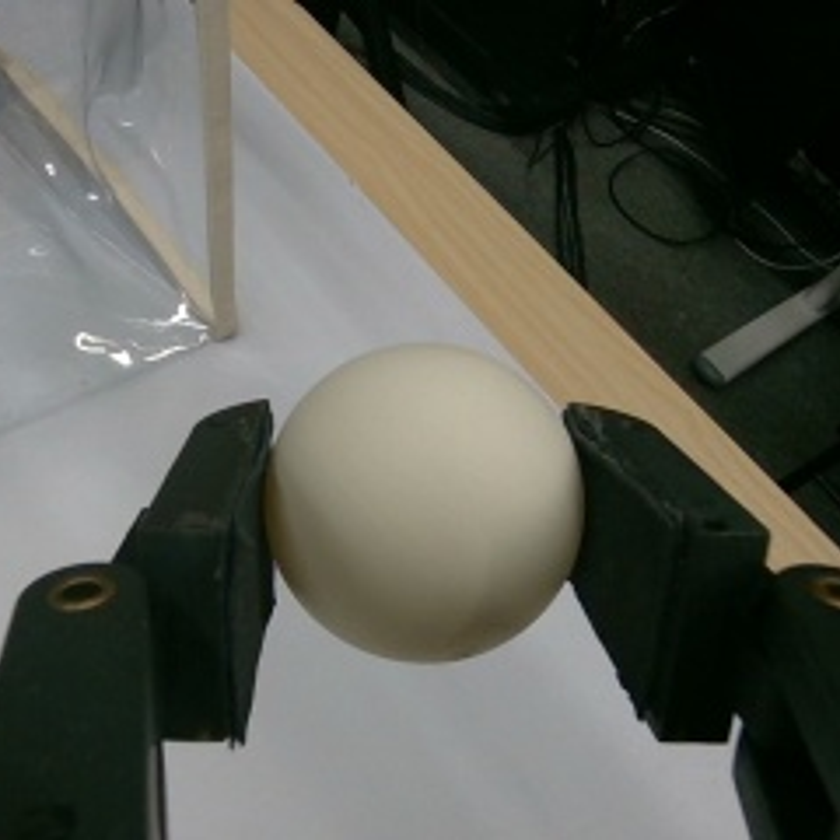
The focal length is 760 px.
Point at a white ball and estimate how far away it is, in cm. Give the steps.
Location: (425, 484)
Opposite edges: (425, 348), (425, 659)
Size in the image = 659 - 348 = 311 px
Real size ~ 3.6 cm
Depth = focal length * real size / size in the image = 760 * 3.6 / 311 = 8.8 cm
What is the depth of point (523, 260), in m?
0.45
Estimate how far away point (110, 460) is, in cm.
29.9
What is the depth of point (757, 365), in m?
1.36
